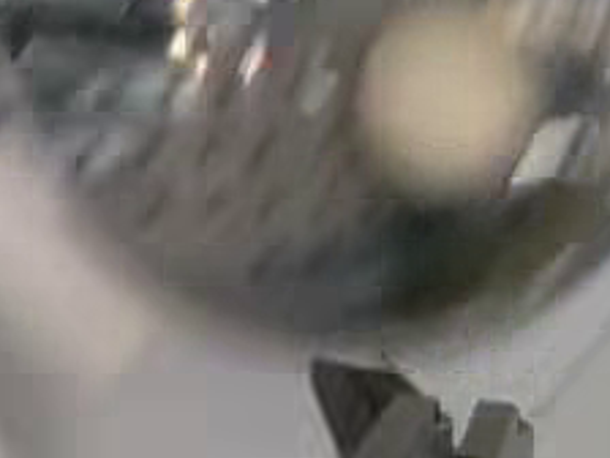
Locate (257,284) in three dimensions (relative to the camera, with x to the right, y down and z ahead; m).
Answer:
(-0.020, 0.021, 0.352)

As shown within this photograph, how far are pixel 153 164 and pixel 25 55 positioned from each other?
2.54 inches

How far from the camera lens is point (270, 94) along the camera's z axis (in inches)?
14.24

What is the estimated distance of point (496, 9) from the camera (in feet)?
1.28

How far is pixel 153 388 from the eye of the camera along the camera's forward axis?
520 millimetres

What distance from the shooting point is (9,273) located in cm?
28.0

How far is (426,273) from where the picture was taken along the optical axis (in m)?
0.38

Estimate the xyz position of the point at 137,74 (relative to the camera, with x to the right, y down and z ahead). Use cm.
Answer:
(-6.4, -5.8, 33.5)

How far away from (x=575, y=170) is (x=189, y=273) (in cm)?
16.8

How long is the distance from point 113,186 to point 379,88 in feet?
0.37

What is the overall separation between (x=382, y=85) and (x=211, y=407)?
25.2 centimetres

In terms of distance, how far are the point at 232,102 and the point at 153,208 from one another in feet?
0.17

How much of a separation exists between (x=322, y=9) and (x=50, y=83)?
0.12 m

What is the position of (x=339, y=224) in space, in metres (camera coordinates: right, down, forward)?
(0.012, -0.002, 0.384)

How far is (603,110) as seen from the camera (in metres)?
0.40

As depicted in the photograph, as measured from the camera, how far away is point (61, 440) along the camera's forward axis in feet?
1.63

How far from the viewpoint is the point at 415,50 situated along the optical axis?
364 mm

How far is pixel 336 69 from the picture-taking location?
37.3 cm
